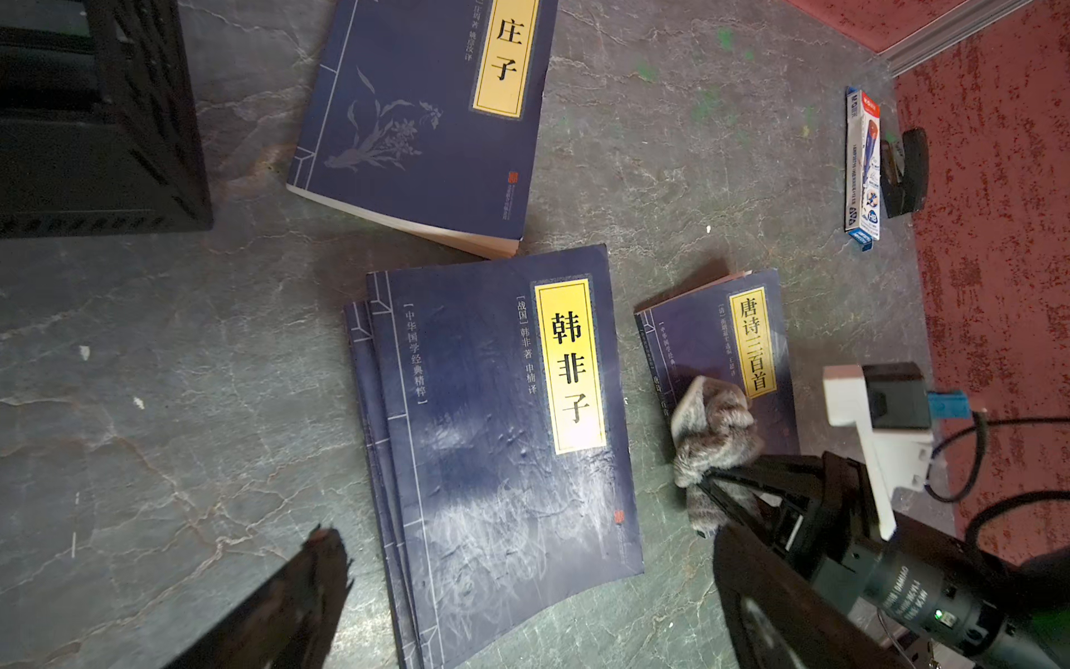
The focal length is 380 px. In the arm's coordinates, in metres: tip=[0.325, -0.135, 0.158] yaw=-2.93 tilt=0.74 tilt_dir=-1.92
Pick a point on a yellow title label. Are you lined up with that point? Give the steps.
Yellow title label: pixel (562, 300)
Going straight down, the gripper lands at: (438, 467)
Offset right in the image ≈ 0.061 m
Offset up in the image ≈ 0.081 m
Image right, in the arm's axes = (cos(yaw), sin(yaw)) = (cos(-2.93), sin(-2.93)) = (-0.978, -0.210)
Image up, in the arm's axes = (-sin(yaw), cos(yaw)) = (0.210, -0.978)
Move = offset right × image right + offset up × image up = 0.061 × (-0.978, -0.210) + 0.081 × (0.210, -0.978) = (-0.043, -0.092) m
Target = tip + move = (0.325, -0.135) + (-0.043, -0.092) = (0.282, -0.227) m
Distance to move = √((-0.043)² + (-0.092)²) = 0.102 m
Lined up (within 0.02 m)? 0.102 ≥ 0.02, so no
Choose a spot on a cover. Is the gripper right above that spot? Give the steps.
Cover: pixel (496, 338)
Going straight down, the gripper lands at: (438, 467)
Offset right in the image ≈ 0.029 m
Offset up in the image ≈ 0.061 m
Image right, in the arm's axes = (cos(yaw), sin(yaw)) = (cos(-2.93), sin(-2.93)) = (-0.978, -0.210)
Image up, in the arm's axes = (-sin(yaw), cos(yaw)) = (0.210, -0.978)
Move = offset right × image right + offset up × image up = 0.029 × (-0.978, -0.210) + 0.061 × (0.210, -0.978) = (-0.016, -0.066) m
Target = tip + move = (0.325, -0.135) + (-0.016, -0.066) = (0.309, -0.201) m
Distance to move = √((-0.016)² + (-0.066)²) = 0.068 m
Lined up (within 0.02 m)? 0.068 ≥ 0.02, so no
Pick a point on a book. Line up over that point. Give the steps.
Book: pixel (414, 151)
Going straight down, the gripper lands at: (438, 467)
Offset right in the image ≈ -0.015 m
Offset up in the image ≈ 0.168 m
Image right, in the arm's axes = (cos(yaw), sin(yaw)) = (cos(-2.93), sin(-2.93)) = (-0.978, -0.210)
Image up, in the arm's axes = (-sin(yaw), cos(yaw)) = (0.210, -0.978)
Move = offset right × image right + offset up × image up = -0.015 × (-0.978, -0.210) + 0.168 × (0.210, -0.978) = (0.050, -0.161) m
Target = tip + move = (0.325, -0.135) + (0.050, -0.161) = (0.375, -0.296) m
Distance to move = √(0.050² + (-0.161)²) = 0.169 m
Already lined up (within 0.02 m)? 0.169 ≥ 0.02, so no
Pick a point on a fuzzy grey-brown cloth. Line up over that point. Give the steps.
Fuzzy grey-brown cloth: pixel (715, 435)
Going straight down, the gripper lands at: (438, 467)
Offset right in the image ≈ 0.206 m
Offset up in the image ≈ 0.004 m
Image right, in the arm's axes = (cos(yaw), sin(yaw)) = (cos(-2.93), sin(-2.93)) = (-0.978, -0.210)
Image up, in the arm's axes = (-sin(yaw), cos(yaw)) = (0.210, -0.978)
Move = offset right × image right + offset up × image up = 0.206 × (-0.978, -0.210) + 0.004 × (0.210, -0.978) = (-0.201, -0.047) m
Target = tip + move = (0.325, -0.135) + (-0.201, -0.047) = (0.124, -0.182) m
Distance to move = √((-0.201)² + (-0.047)²) = 0.206 m
Already lined up (within 0.02 m)? 0.206 ≥ 0.02, so no
